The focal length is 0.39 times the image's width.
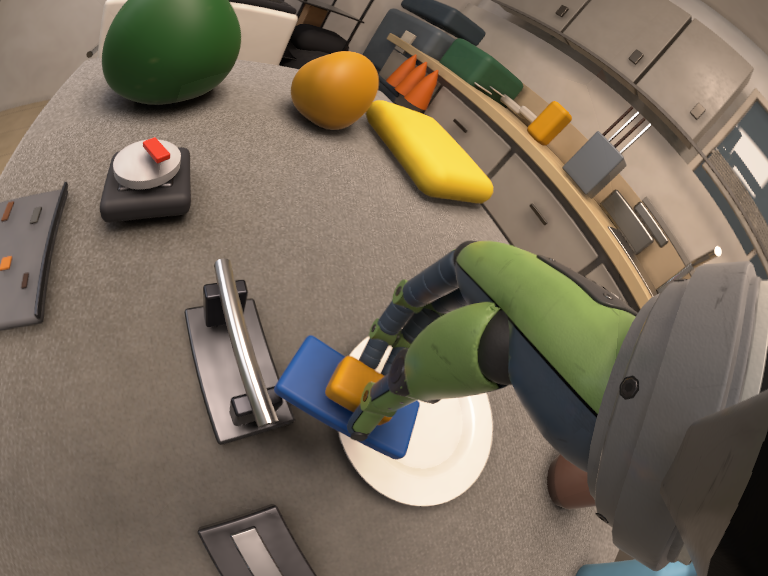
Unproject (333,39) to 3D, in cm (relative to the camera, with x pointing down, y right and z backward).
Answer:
(-150.3, -30.5, -135.8)

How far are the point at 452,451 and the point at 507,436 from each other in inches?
4.58

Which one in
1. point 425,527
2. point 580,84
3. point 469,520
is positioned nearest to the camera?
point 425,527

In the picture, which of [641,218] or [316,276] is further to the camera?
[641,218]

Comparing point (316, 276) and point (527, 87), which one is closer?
point (316, 276)

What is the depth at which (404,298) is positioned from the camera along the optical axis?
17.0cm

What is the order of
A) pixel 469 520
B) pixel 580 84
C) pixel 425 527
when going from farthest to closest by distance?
1. pixel 580 84
2. pixel 469 520
3. pixel 425 527

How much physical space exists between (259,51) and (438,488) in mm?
1609

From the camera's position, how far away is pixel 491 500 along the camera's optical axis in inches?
11.95

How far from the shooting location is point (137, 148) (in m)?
0.243

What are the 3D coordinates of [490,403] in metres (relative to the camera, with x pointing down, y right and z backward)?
(0.169, 0.155, -0.397)

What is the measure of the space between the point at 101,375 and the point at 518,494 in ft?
1.706

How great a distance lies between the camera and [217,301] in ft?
0.755

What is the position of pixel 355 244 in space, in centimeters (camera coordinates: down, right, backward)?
(-6.5, -4.2, -44.1)

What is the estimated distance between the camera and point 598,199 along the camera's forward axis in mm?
1440

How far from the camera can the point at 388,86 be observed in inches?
71.45

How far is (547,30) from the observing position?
1.428 meters

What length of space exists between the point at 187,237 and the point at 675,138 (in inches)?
97.18

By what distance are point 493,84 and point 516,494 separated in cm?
203.5

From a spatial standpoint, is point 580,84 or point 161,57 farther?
point 580,84

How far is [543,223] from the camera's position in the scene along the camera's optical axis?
46.91 inches

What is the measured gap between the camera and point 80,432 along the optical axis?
142 millimetres

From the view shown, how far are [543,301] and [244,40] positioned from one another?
1.525m
